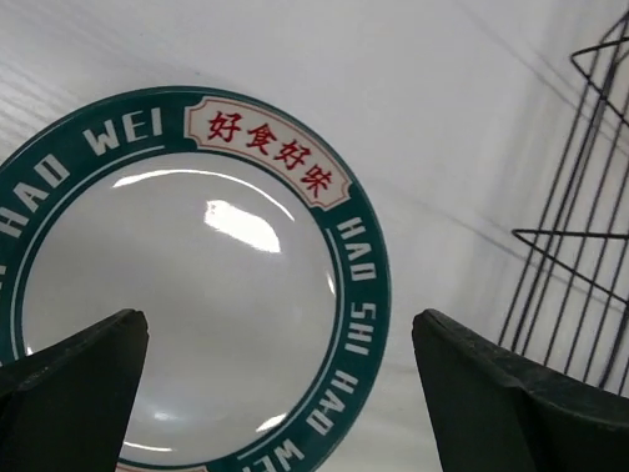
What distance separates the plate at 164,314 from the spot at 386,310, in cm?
11.4 centimeters

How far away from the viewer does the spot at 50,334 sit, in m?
0.195 meters

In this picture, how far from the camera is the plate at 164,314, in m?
0.219 meters

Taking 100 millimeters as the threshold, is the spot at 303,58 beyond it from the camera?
Yes

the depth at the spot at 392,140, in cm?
27.9 centimeters

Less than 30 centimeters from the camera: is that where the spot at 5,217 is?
Yes

